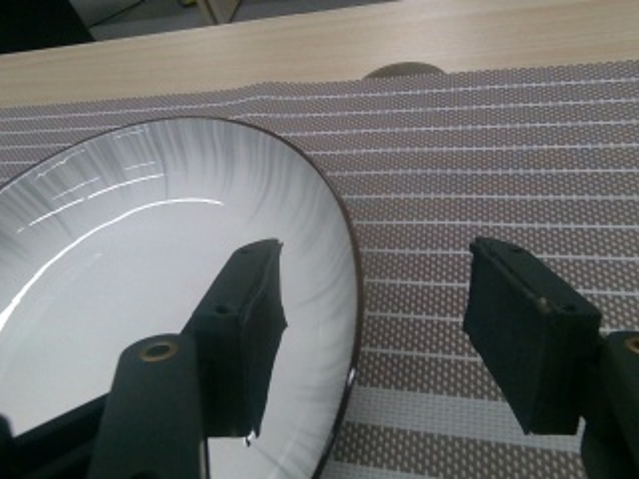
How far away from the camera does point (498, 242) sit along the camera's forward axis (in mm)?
95

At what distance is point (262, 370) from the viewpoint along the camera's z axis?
3.27 inches

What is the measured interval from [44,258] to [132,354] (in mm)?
156

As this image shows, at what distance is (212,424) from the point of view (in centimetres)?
7.6

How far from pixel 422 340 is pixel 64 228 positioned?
0.16m

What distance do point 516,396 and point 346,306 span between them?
57mm

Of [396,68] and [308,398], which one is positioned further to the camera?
[396,68]

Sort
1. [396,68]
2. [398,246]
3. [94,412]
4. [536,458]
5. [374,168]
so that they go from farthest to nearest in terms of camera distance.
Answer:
1. [396,68]
2. [374,168]
3. [398,246]
4. [536,458]
5. [94,412]

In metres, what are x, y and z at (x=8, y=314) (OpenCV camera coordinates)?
(-0.128, 0.031, 0.184)

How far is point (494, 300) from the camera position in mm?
88

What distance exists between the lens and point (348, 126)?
209 millimetres

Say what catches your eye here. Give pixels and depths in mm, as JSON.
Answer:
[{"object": "plate", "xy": [116, 248], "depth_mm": 191}, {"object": "small tan round bump", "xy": [398, 68], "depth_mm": 225}]

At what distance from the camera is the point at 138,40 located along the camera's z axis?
1.012 ft

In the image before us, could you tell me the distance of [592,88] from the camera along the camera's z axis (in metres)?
0.18

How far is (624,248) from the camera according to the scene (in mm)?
143

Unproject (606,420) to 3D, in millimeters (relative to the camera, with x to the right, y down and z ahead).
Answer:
(44, 28, 65)

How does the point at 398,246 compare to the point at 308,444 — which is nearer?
the point at 308,444

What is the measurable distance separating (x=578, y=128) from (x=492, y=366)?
0.13 meters
